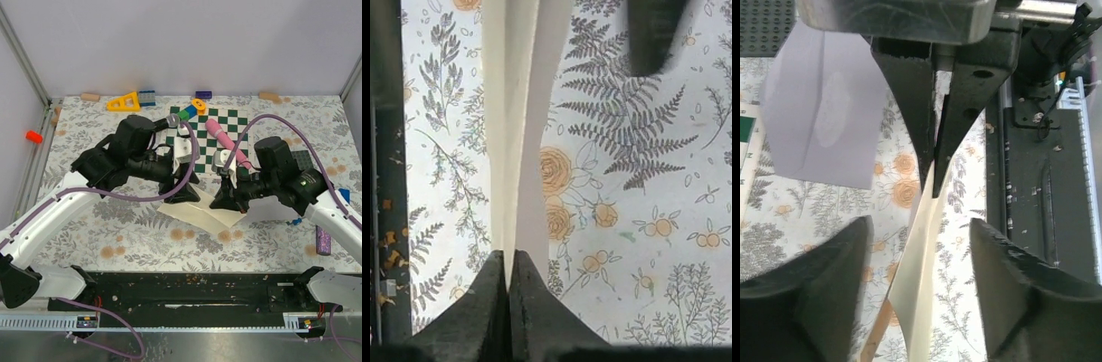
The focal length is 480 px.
Using depth, how far is the spot at pixel <618, 27> from the spot at pixel <633, 102>?
[A] 0.07m
[B] 0.04m
A
From the camera's viewpoint, is the spot at pixel <372, 303> closer in than the spot at pixel <557, 309>?
[A] Yes
[B] No
B
What is the direct line distance between the spot at pixel <376, 172> and the spot at pixel <372, 303>?
[A] 0.06m
[B] 0.39m
[C] 0.11m
[D] 0.20m
C
Check whether the distance from the camera to the spot at pixel <376, 172> is below 0.58m.
[A] No
[B] Yes
B
Quick check: how far is the spot at pixel <620, 102> from the spot at pixel <402, 306>?
[A] 0.24m
[B] 0.12m
[C] 0.47m
A
What's the depth to the spot at pixel <618, 27>?
[A] 0.21m
[B] 0.06m
[C] 0.41m
[D] 0.11m
C
Give me the range from the camera to the spot at pixel <620, 102>.
[A] 0.74m
[B] 0.40m
[C] 1.38m
[D] 2.57m
B
